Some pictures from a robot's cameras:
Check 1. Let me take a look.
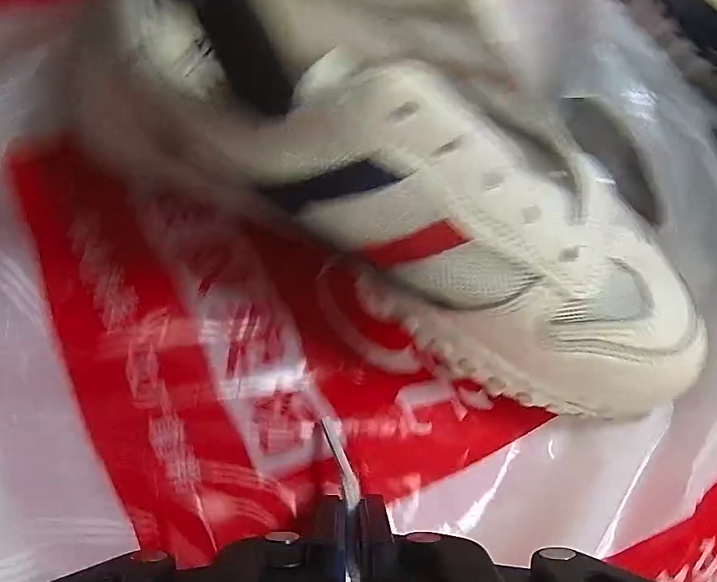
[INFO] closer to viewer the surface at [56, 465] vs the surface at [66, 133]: The surface at [56, 465]
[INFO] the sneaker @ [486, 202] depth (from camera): 6.0 inches
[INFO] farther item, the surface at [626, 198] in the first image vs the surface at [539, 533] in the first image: The surface at [626, 198] in the first image
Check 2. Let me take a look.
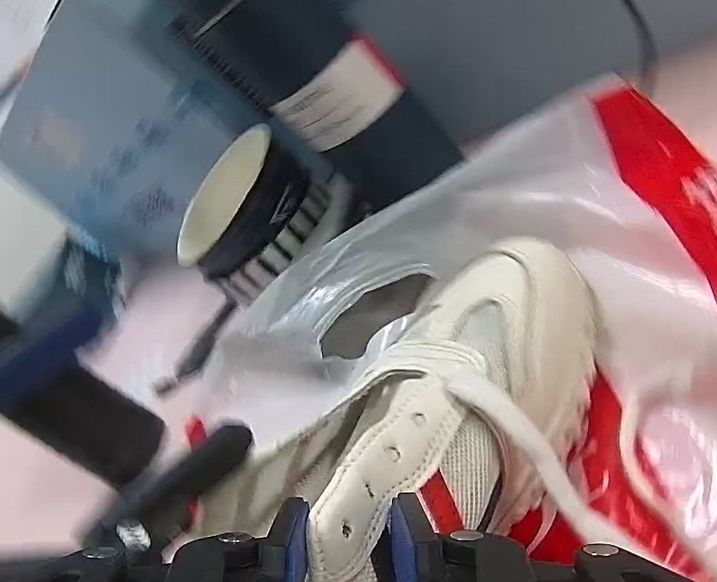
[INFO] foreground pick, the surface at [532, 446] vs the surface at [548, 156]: The surface at [532, 446]
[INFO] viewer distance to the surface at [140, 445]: 17.1 inches
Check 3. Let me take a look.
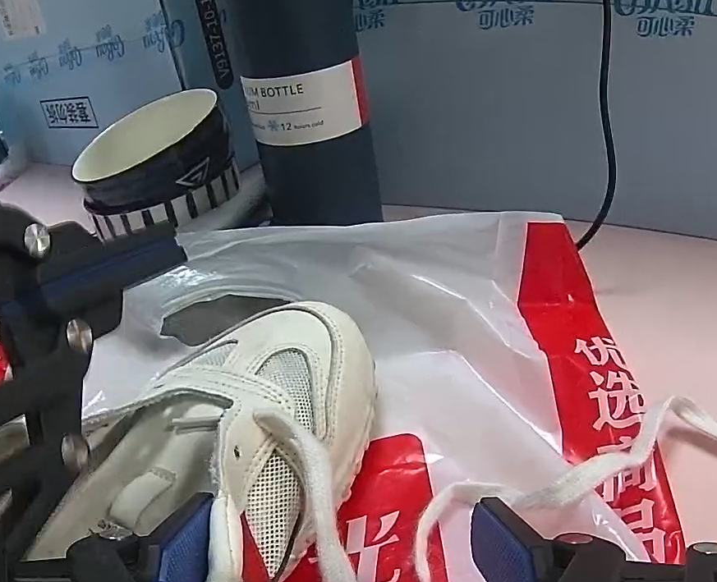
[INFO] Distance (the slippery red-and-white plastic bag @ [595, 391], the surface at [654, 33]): 7.9 inches
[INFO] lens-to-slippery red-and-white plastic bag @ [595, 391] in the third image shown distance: 9.1 inches
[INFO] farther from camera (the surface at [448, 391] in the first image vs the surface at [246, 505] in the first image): The surface at [448, 391] in the first image
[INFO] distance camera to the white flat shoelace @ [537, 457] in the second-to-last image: 7.1 inches
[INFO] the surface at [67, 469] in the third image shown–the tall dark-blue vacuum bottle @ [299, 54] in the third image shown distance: 9.5 inches
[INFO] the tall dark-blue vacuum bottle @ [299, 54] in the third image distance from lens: 11.8 inches
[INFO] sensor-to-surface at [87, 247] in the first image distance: 6.9 inches
